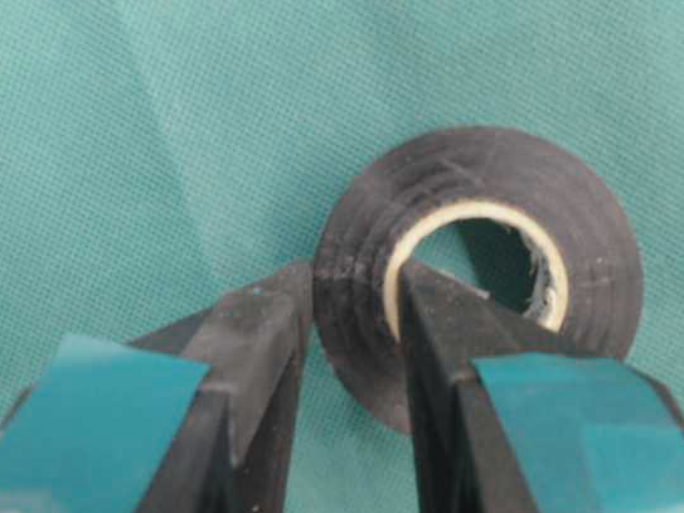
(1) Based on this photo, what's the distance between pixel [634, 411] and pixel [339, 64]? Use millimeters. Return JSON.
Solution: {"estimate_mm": 107}
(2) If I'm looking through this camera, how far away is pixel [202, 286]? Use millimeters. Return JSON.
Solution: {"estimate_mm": 183}
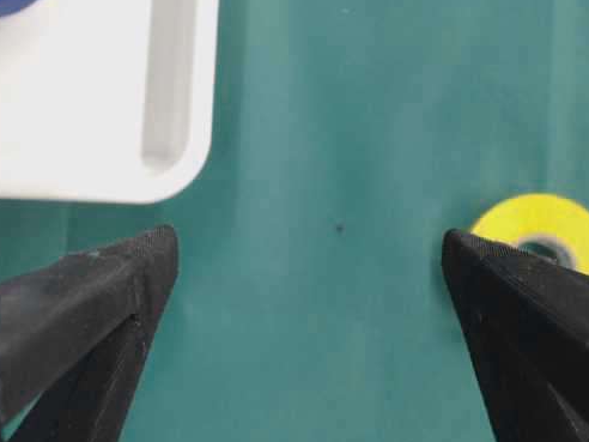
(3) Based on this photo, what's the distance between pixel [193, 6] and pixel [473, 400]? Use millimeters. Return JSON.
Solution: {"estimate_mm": 238}
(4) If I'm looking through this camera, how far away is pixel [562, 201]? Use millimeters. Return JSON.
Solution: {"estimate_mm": 370}
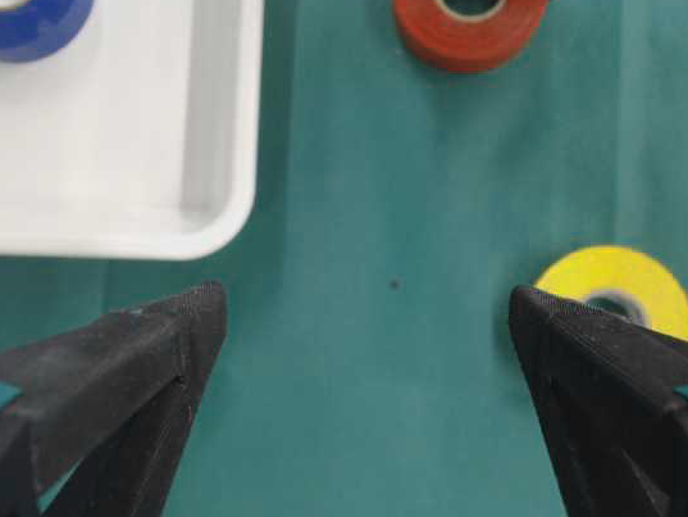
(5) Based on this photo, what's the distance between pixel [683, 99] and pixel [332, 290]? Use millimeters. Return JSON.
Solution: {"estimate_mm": 194}
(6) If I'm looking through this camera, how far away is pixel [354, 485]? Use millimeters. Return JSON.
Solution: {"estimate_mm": 375}
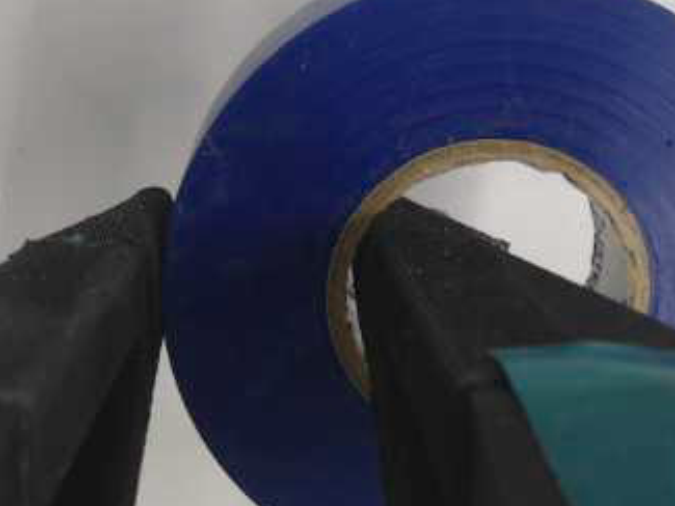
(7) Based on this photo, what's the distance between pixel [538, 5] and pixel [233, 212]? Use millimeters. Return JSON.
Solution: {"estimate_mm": 36}
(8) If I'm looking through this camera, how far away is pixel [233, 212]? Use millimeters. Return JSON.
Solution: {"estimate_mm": 134}
